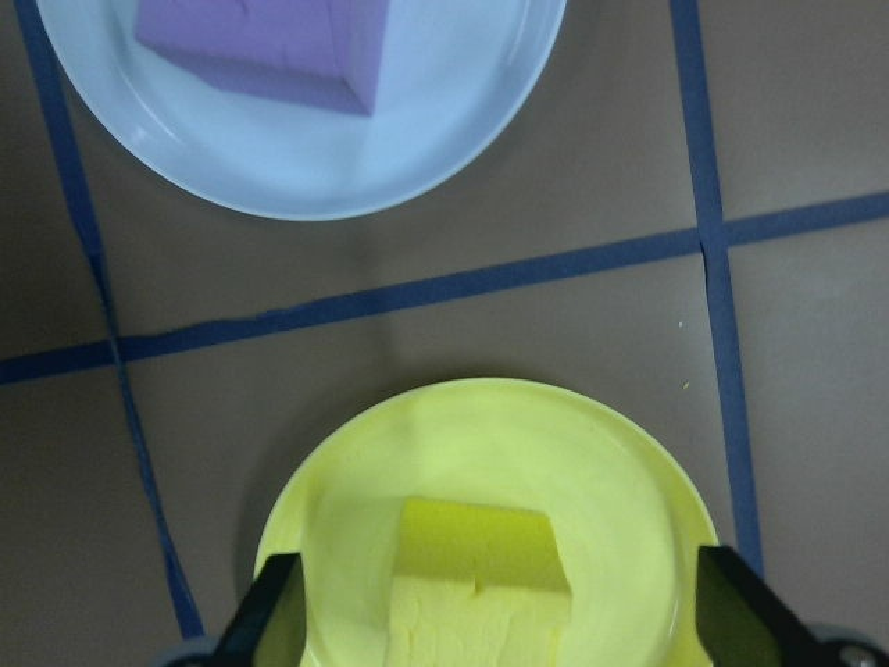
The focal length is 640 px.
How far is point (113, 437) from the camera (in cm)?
27.6
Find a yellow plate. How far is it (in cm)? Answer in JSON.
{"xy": [347, 471], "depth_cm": 27.4}
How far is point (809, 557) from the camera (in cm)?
28.8
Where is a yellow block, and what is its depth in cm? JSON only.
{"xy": [479, 570], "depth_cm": 23.4}
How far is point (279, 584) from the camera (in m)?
0.130
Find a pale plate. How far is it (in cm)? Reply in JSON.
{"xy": [417, 154], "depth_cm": 25.1}
